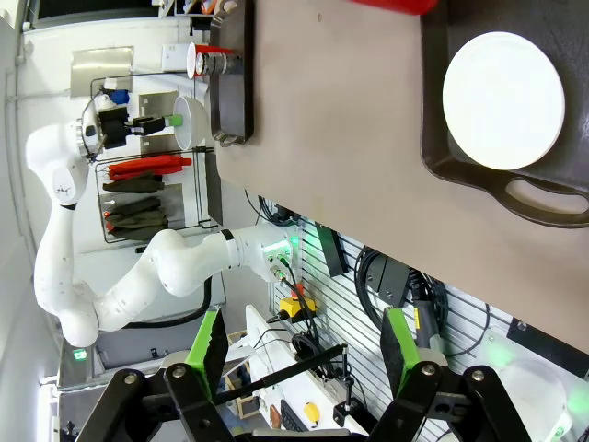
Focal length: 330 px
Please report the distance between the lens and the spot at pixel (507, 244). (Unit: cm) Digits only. 28.9
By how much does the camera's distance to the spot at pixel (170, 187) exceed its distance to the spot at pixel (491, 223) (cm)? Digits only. 352.3
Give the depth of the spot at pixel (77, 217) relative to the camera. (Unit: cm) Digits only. 322.8
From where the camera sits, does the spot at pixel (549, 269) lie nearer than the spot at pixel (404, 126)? Yes.
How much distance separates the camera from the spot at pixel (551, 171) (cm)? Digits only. 23.2
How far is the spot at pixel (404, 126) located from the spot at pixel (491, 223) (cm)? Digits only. 15.9
